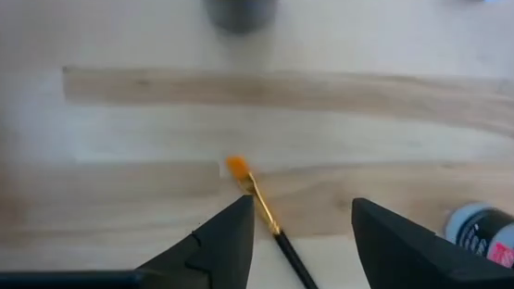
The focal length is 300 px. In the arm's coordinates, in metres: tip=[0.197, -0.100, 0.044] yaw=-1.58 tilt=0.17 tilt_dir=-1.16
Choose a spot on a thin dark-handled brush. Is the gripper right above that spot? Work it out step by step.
Thin dark-handled brush: at (267, 214)
Spot straight below the gripper: (282, 169)
Gap right in the picture: about -0.009 m
Gap up in the picture: about -0.024 m
Picture right, in the arm's axes = (cos(yaw), sin(yaw)) = (cos(-1.58), sin(-1.58)) = (-0.009, -1.000)
Picture up, in the arm's axes = (-sin(yaw), cos(yaw)) = (1.000, -0.009)
Move = gap right * picture right + gap up * picture up = -0.009 * (-0.009, -1.000) + (-0.024) * (1.000, -0.009) = (-0.024, 0.009) m
Target = tip + move = (0.197, -0.100) + (-0.024, 0.009) = (0.173, -0.091) m
Length of the move = sqrt((-0.024)^2 + 0.009^2) = 0.026 m
Lined up (within 0.02 m)? 0.026 >= 0.02, so no
